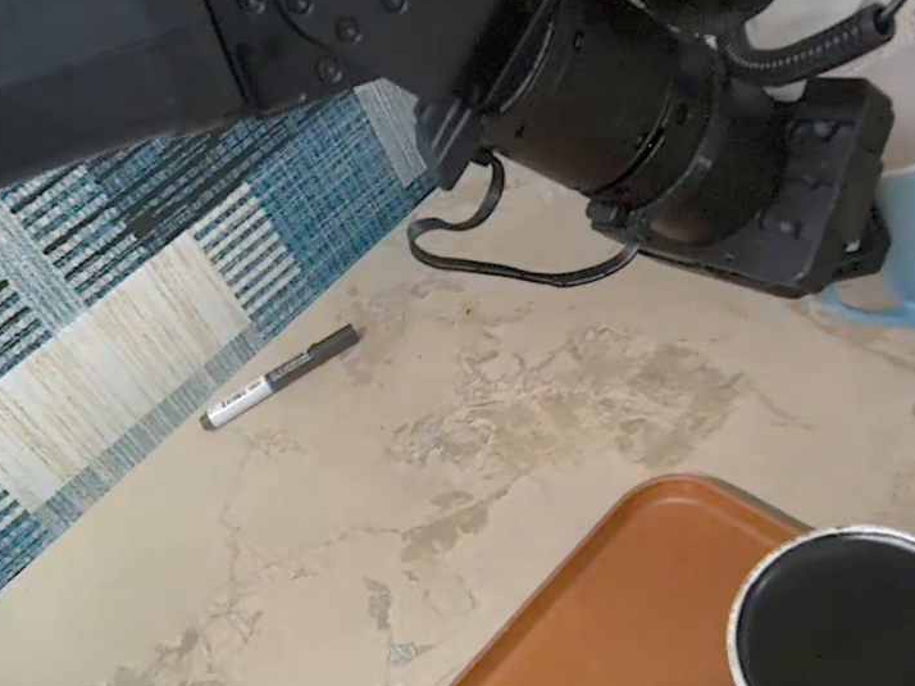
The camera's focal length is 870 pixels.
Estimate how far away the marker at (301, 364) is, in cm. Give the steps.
Actual size: about 14.6 cm
Opposite edges: (202, 424), (356, 331)
Size in pixels = sqrt((356 - 202)^2 + (424 - 331)^2) = 180 px
Distance = focal length * actual size / size in pixels = 870 * 14.6 / 180 = 70.6 cm
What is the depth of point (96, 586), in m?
0.638
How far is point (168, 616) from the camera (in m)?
0.580
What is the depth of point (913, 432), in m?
0.425
